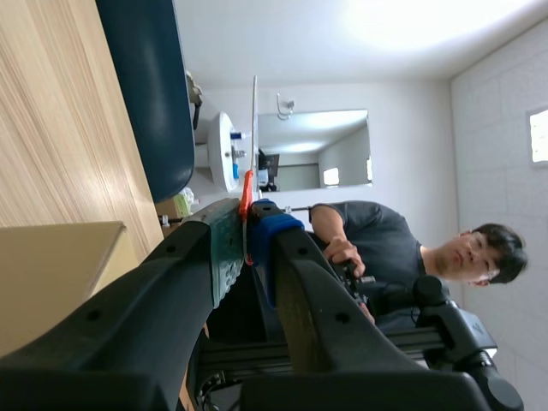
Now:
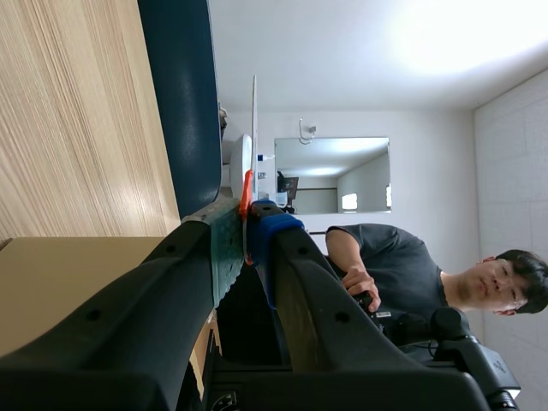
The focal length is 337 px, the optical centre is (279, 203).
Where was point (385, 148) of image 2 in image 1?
[364, 121]
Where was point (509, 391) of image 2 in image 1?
[486, 351]
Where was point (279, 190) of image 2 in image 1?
[260, 168]
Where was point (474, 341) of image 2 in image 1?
[454, 306]
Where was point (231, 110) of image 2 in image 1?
[206, 87]
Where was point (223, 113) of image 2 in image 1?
[198, 90]
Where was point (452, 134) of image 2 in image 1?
[430, 105]
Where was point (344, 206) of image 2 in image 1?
[326, 181]
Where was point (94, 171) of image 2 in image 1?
[46, 154]
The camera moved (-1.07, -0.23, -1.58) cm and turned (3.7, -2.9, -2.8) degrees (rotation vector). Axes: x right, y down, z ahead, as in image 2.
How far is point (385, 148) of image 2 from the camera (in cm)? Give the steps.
In image 1: (364, 121)
Lens distortion: small
With the camera's turn undone = (364, 121) rotated by (-3.7, 2.9, 2.8) degrees = (385, 147)
Parallax in y = 147 - 148 = -1 px, too small to triangulate
Depth by eye: about 272.3 cm
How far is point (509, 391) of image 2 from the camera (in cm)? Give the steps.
In image 1: (486, 351)
Lens distortion: small
With the camera's turn undone = (486, 351) rotated by (-3.7, 2.9, 2.8) degrees = (509, 395)
Parallax in y = 395 - 391 = 4 px, too small to triangulate
Depth by eye: about 78.1 cm
